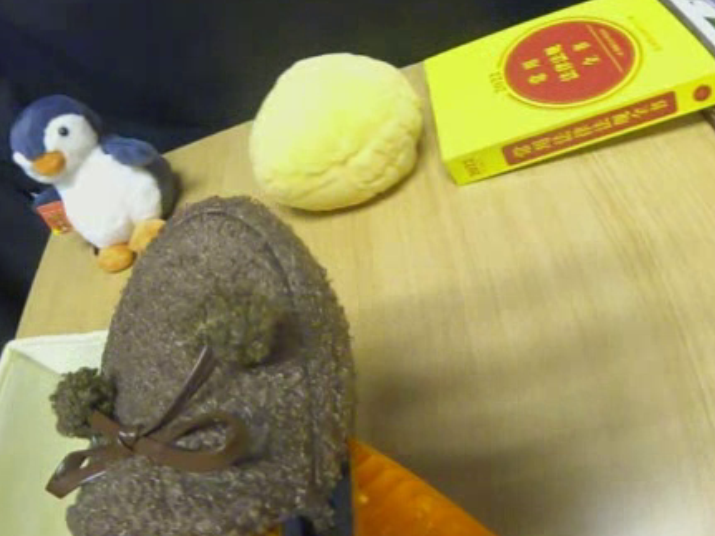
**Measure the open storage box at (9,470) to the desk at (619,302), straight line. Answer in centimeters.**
About 45.9 cm

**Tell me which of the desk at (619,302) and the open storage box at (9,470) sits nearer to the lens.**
The open storage box

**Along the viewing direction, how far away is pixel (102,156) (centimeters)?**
About 53.4 cm

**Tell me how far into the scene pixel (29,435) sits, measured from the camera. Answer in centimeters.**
About 32.0 cm

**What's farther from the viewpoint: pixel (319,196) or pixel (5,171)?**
Pixel (5,171)

